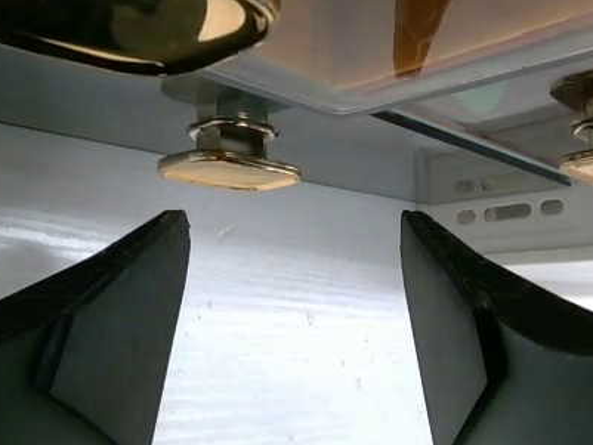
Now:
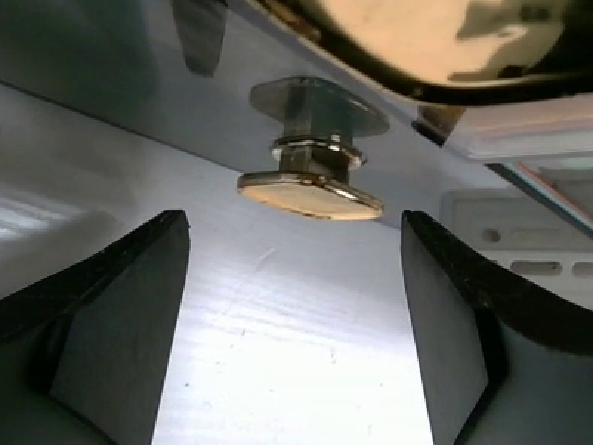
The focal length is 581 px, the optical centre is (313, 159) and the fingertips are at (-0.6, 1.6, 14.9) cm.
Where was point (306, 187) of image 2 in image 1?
[219, 163]
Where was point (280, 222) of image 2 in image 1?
[229, 199]
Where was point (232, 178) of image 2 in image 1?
[154, 162]
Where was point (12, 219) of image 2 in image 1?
out of view
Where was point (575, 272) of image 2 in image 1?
[543, 211]
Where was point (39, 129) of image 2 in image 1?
out of view
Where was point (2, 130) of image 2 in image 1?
out of view
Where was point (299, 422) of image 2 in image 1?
[280, 381]
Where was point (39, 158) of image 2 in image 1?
out of view
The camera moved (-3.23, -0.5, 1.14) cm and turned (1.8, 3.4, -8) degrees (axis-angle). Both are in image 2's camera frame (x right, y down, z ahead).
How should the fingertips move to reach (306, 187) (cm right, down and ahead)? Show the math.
Same point in image 1: (219, 163)
Lens distortion: small
Without the rotation = (219, 163) rotated by (-1.8, -3.4, 8) degrees = (182, 166)
Parallax in x = 182 - 306 = -124 px
Pixels from centre = 182 - 313 = -131 px
Depth = (focal length × move right - pixels from centre × move ahead) / parallax = (581 × (-3.23) - (-131) × 1.14) / (-124) = (-1876.63 - (-149.34)) / (-124) = -1727.29 / (-124) = 13.9 cm
Right of the camera = (x - centre x) × depth / focal length = (306 - 313) × 13.9 / 581 = -0.2 cm
Down from the camera = (y - centre y) × depth / focal length = (187 - 159) × 13.9 / 581 = 0.7 cm
Offset = (right, down, depth) - fingertips = (-0.2, 0.7, 13.9) - (-0.6, 1.6, 14.9) = (0.4, -0.9, -1.0) cm
Between the fingers? maybe
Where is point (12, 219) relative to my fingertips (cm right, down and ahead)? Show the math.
Same point in image 1: out of view, so can't triangulate
Depth by eye ≈ 13.0 cm
Right of the camera = (x - centre x) × depth / focal length = (12 - 313) × 13.0 / 581 = -6.7 cm
Down from the camera = (y - centre y) × depth / focal length = (219 - 159) × 13.0 / 581 = 1.3 cm
Offset = (right, down, depth) - fingertips = (-6.7, 1.3, 13.0) - (-0.6, 1.6, 14.9) = (-6.1, -0.3, -1.9) cm
Between the fingers? no
